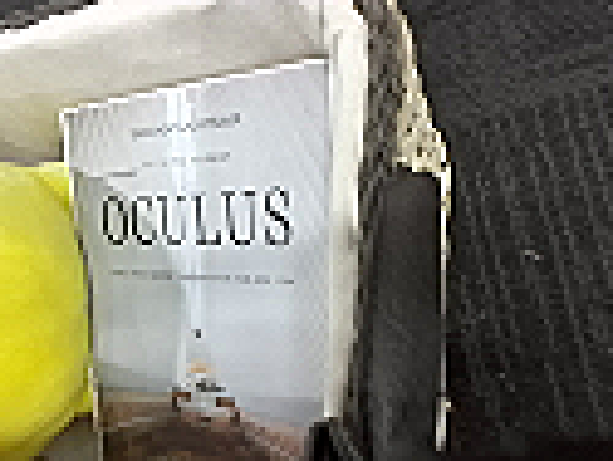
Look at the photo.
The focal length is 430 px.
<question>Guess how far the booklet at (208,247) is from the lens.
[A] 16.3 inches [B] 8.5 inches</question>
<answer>B</answer>
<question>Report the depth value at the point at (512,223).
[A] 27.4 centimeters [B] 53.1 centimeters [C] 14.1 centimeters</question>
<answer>A</answer>
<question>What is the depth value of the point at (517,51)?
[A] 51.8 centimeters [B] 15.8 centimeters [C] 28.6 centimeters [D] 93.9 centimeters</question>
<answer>C</answer>
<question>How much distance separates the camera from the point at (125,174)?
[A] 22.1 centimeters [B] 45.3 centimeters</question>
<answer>A</answer>
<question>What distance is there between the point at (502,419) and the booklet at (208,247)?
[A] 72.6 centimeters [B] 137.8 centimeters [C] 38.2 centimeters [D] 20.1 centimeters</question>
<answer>D</answer>
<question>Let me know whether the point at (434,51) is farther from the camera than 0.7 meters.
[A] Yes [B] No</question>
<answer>B</answer>
